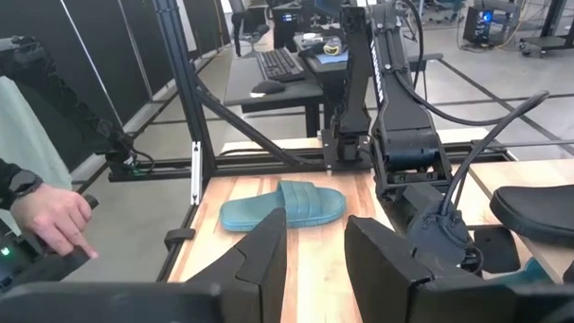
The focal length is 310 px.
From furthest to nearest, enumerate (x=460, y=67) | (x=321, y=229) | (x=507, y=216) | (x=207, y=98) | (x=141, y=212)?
(x=460, y=67), (x=141, y=212), (x=207, y=98), (x=321, y=229), (x=507, y=216)

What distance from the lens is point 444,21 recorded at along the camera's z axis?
569.7 cm

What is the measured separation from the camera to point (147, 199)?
2.25 metres

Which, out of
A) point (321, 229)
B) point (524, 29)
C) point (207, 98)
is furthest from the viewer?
point (524, 29)

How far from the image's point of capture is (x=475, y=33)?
4606 mm

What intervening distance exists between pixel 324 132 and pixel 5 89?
2217 mm

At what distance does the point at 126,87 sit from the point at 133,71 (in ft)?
0.78

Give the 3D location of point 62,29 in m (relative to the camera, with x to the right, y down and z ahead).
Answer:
(-1.877, -1.103, 2.561)

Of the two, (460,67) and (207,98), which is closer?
(207,98)

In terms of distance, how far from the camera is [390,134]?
1.195ft

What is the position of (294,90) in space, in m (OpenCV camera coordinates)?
(0.026, -0.256, 1.117)

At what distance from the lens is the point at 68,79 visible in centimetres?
259.1

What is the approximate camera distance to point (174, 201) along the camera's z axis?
2.20 metres

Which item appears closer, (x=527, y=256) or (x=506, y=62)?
(x=527, y=256)

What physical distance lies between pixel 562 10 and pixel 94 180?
18.742 ft

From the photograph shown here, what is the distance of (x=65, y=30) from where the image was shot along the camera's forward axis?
8.471 feet

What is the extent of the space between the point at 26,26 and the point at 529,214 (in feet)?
10.18

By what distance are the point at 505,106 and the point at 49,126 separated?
393.5cm

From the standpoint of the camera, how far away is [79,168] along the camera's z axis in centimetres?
265.7

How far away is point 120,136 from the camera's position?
2.545 ft

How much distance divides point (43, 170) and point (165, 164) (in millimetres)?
1932

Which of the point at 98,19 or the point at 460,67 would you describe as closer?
the point at 98,19

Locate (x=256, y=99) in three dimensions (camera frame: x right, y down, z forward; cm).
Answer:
(-10.8, -21.5, 108.1)
